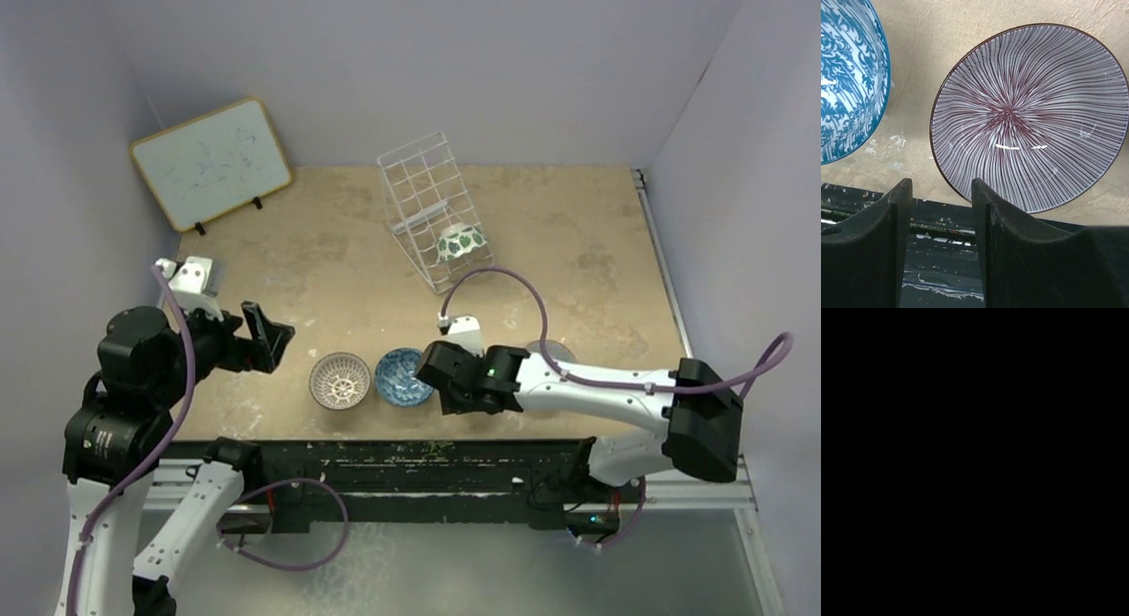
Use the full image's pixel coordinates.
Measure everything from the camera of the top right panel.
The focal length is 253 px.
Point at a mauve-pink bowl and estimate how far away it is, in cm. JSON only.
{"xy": [1029, 115], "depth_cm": 18.5}
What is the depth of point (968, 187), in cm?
16.4
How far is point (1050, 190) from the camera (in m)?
0.168
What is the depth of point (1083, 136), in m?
0.166
